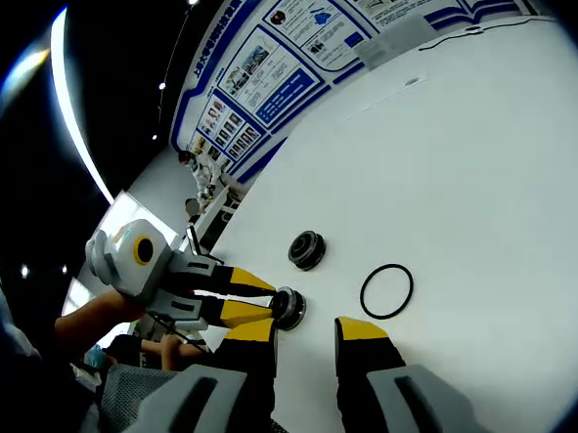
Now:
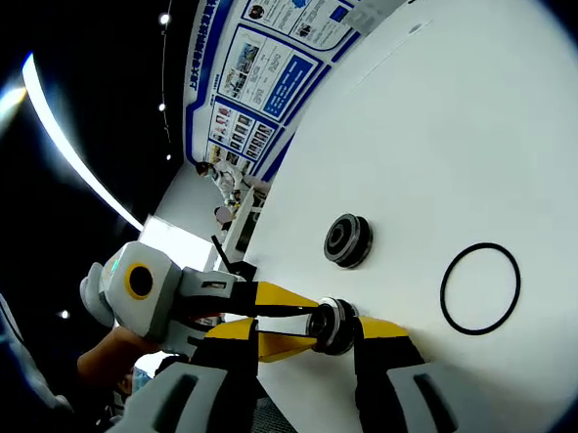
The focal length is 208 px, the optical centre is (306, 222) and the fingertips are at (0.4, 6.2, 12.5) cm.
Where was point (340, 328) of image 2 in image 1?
[291, 310]
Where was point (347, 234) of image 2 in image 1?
[307, 244]
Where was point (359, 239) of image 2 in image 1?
[314, 250]
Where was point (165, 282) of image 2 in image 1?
[160, 257]
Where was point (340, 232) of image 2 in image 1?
[302, 242]
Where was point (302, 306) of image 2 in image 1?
[264, 288]
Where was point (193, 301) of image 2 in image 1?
[179, 276]
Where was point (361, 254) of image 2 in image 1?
[314, 261]
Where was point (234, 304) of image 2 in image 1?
[213, 281]
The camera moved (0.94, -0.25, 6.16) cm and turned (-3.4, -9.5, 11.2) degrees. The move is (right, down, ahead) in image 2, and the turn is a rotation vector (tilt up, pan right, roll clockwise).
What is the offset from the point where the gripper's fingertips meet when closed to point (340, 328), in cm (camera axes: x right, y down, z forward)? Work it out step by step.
Same point in image 1: (291, 310)
Lens distortion: too large to triangulate
Estimated depth ≈ 11.9 cm
Right of the camera ≈ 2.2 cm
Down from the camera ≈ 6.8 cm
Offset = (right, down, depth) - fingertips = (2.2, 6.8, 11.9) - (0.4, 6.2, 12.5) = (1.8, 0.6, -0.6) cm
Between the fingers? yes
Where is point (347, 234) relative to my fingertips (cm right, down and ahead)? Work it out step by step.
Same point in image 1: (307, 244)
Lens distortion: small
Corrected for the turn = (307, 244) rotated by (3.4, 9.5, -11.2) degrees = (345, 228)
Shift in y = 228 - 234 = -6 px, too small to triangulate
Estimated depth ≈ 15.8 cm
Right of the camera = (x - centre x) × depth / focal length = (347 - 306) × 15.8 / 208 = 3.1 cm
Down from the camera = (y - centre y) × depth / focal length = (234 - 222) × 15.8 / 208 = 0.9 cm
Offset = (right, down, depth) - fingertips = (3.1, 0.9, 15.8) - (0.4, 6.2, 12.5) = (2.7, -5.3, 3.3) cm
Between the fingers? no
